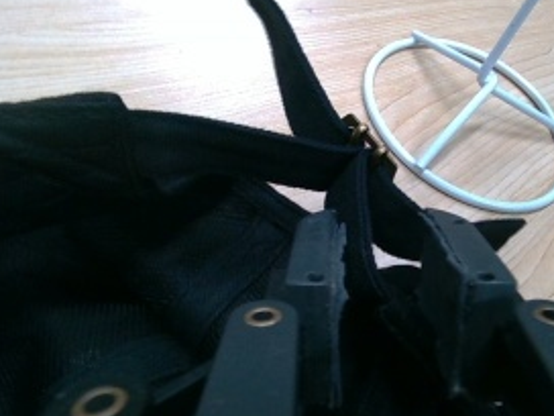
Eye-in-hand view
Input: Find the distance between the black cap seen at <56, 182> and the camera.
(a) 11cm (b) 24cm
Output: (a) 11cm
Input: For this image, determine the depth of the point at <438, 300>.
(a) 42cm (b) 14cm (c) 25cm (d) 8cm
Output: (d) 8cm
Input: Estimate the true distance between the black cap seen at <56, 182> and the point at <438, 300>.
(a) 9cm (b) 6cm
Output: (a) 9cm
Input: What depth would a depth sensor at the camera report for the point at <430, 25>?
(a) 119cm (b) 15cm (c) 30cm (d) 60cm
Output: (c) 30cm
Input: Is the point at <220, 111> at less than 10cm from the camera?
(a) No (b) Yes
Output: (a) No
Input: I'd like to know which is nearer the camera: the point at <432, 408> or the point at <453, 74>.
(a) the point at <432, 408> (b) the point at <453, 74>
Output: (a) the point at <432, 408>
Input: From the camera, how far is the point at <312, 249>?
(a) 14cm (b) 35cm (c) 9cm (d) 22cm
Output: (c) 9cm
